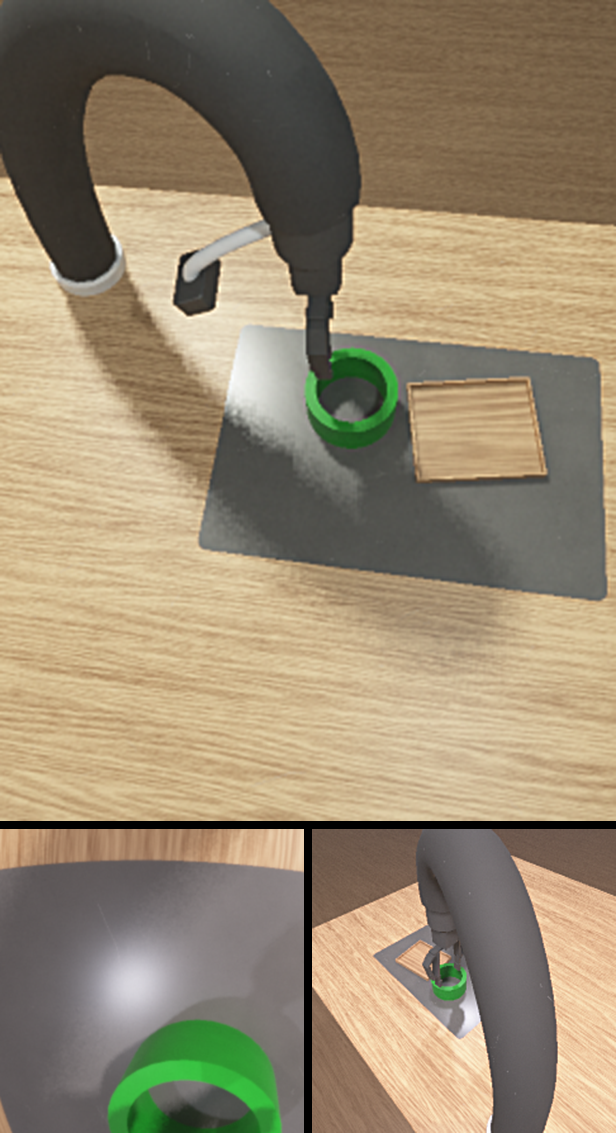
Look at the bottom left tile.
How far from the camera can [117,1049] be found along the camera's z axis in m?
0.22

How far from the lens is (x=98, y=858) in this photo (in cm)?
18.9

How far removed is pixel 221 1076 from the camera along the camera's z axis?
157 mm

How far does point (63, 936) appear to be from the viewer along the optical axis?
209 millimetres

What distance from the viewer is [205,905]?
18.2cm

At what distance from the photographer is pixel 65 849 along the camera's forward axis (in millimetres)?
193
